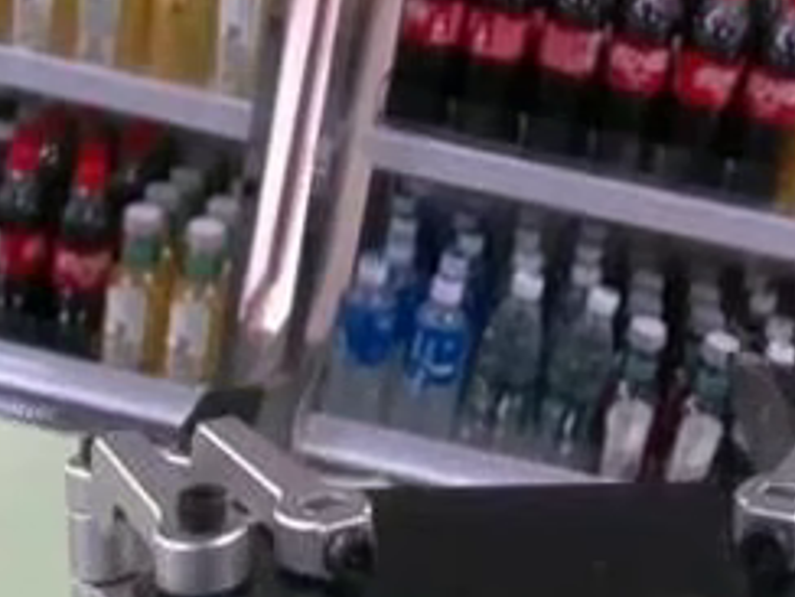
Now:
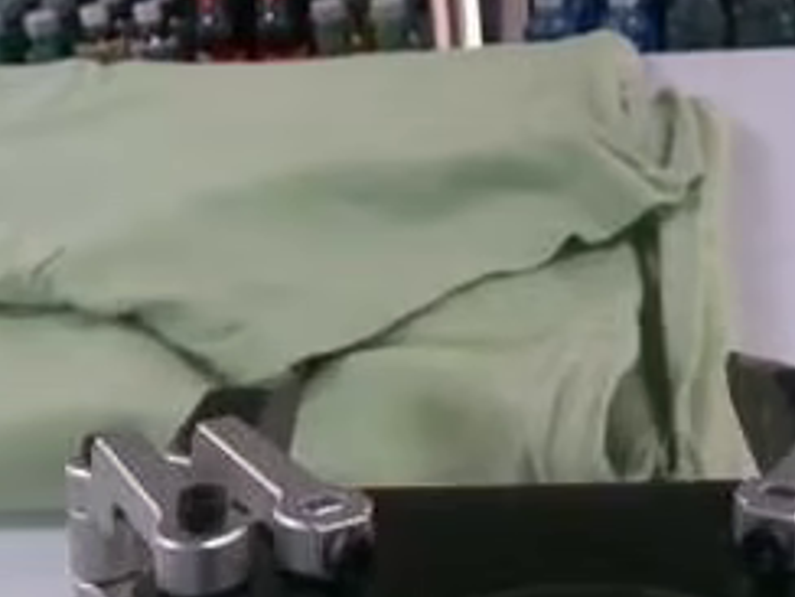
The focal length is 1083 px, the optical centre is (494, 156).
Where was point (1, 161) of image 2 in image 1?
out of view
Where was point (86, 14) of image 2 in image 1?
out of view
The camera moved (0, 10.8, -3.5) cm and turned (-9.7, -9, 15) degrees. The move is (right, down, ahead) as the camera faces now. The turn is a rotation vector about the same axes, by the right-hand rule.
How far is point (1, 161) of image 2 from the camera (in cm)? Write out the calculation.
In image 1: out of view, so can't triangulate
Depth ~ 42.1 cm
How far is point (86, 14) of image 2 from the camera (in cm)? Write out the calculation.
In image 1: out of view, so can't triangulate
Depth ~ 126.3 cm
